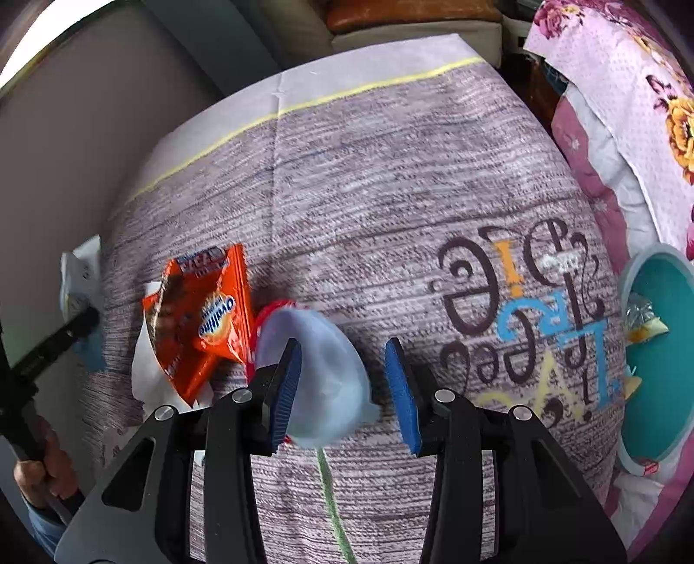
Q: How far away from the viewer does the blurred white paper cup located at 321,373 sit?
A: 0.122 m
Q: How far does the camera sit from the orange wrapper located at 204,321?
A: 0.139 m
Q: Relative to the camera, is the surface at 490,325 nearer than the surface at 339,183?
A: yes
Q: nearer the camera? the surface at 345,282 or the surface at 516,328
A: the surface at 516,328
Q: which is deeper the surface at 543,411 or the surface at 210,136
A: the surface at 210,136
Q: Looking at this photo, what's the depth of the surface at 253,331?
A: 0.125 m
